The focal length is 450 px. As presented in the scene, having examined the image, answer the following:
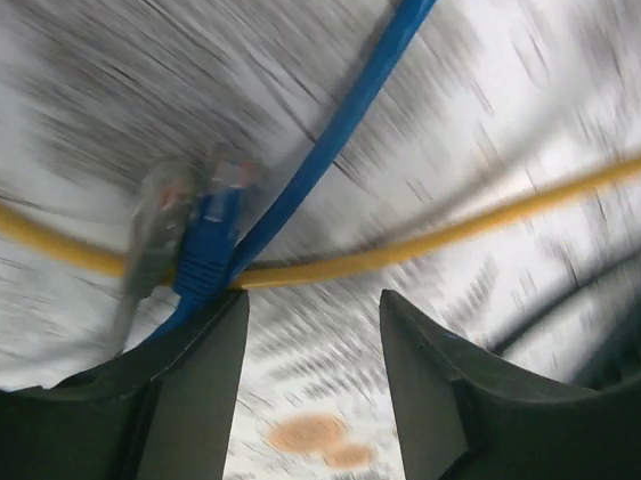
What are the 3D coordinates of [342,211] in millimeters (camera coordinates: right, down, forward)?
(7, -8, 132)

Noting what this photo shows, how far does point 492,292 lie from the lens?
16.6 centimetres

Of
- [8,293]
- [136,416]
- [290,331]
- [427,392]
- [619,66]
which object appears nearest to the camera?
[136,416]

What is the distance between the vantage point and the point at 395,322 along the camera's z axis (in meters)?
0.12

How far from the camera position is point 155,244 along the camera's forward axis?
0.378 feet

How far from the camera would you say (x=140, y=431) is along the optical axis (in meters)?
0.06

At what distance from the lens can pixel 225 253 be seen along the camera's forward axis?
4.86 inches

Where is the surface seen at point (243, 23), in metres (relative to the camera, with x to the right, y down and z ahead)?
(-0.016, -0.046, 0.095)

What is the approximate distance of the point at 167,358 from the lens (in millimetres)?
85

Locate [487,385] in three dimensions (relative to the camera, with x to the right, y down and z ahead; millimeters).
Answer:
(26, 23, 70)

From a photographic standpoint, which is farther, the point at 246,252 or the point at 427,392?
the point at 246,252

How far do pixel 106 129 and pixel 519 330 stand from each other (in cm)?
16.7

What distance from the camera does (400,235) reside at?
141 millimetres

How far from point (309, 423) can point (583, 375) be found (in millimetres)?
134

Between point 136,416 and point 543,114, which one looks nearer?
point 136,416

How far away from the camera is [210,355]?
3.99 inches

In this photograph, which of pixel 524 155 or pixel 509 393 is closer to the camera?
pixel 509 393

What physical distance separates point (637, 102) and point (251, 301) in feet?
0.42

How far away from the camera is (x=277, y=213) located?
0.12 m

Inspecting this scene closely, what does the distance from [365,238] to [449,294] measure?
46 mm

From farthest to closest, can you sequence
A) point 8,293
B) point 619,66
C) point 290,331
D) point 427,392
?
point 290,331 > point 8,293 > point 619,66 > point 427,392

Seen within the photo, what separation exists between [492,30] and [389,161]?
0.04m

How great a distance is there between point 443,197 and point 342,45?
0.06 meters
